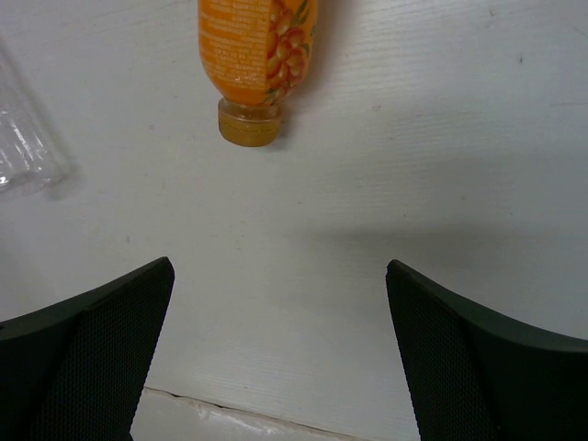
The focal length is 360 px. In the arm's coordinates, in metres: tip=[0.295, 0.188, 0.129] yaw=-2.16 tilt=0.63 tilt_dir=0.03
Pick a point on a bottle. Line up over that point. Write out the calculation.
Bottle: at (255, 41)
Where the gripper would land: (350, 191)
Gap right in the image ≈ -0.036 m
Gap up in the image ≈ 0.089 m
Image right, in the arm's axes = (cos(yaw), sin(yaw)) = (cos(-2.16), sin(-2.16)) = (-0.556, -0.831)
Image up, in the arm's axes = (-sin(yaw), cos(yaw)) = (0.831, -0.556)
Move = gap right · image right + gap up · image up = -0.036 · (-0.556, -0.831) + 0.089 · (0.831, -0.556) = (0.094, -0.020) m
Goal = tip + move = (0.295, 0.188) + (0.094, -0.020) = (0.389, 0.168) m
Distance to move = √(0.094² + (-0.020)²) = 0.096 m
Lined up before the move (within 0.02 m)? 0.096 ≥ 0.02, so no
